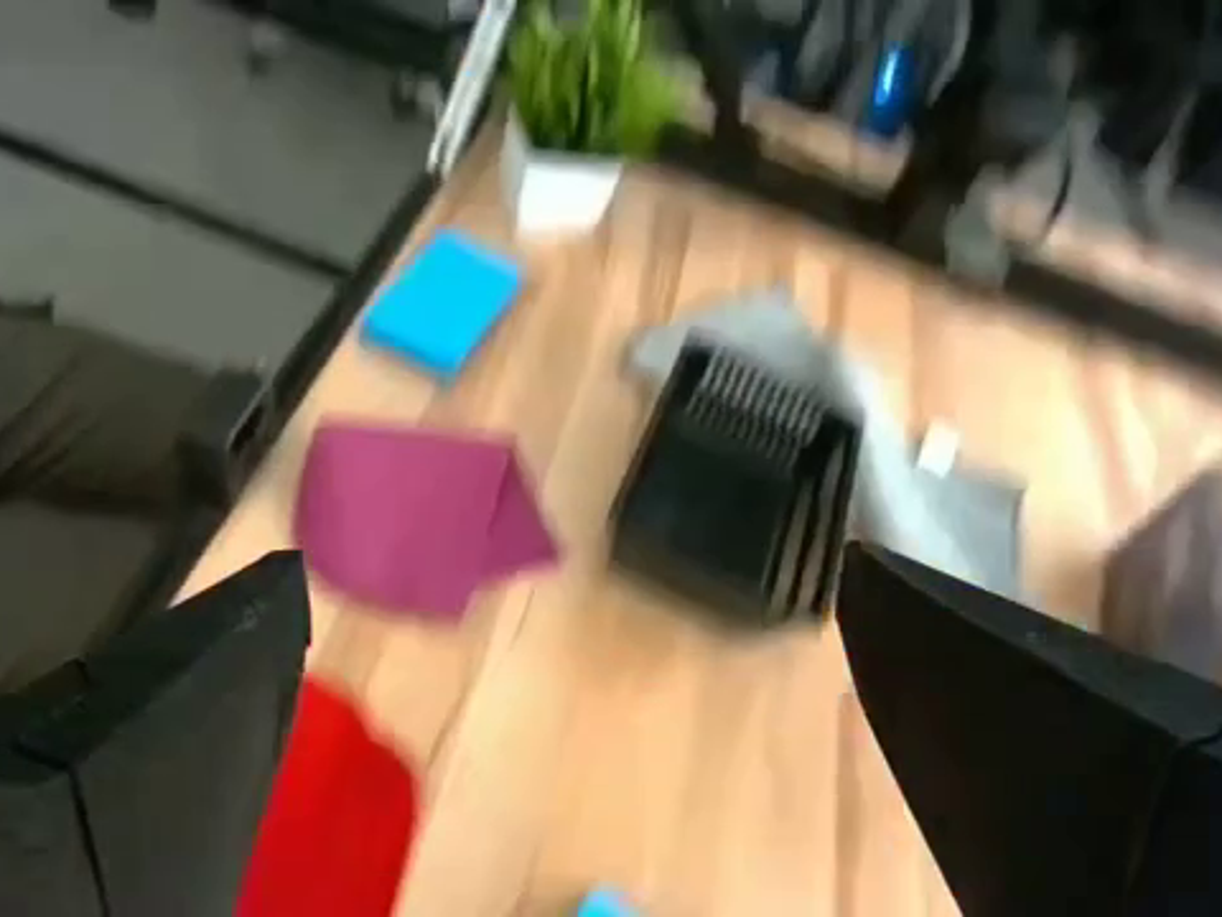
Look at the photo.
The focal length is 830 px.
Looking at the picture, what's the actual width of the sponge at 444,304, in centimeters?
Looks like 6.8 centimeters.
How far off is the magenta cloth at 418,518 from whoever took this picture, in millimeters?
Approximately 415 millimeters.
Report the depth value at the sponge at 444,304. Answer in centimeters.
Maybe 51.0 centimeters.
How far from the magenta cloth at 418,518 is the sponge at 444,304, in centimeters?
Roughly 15.6 centimeters.
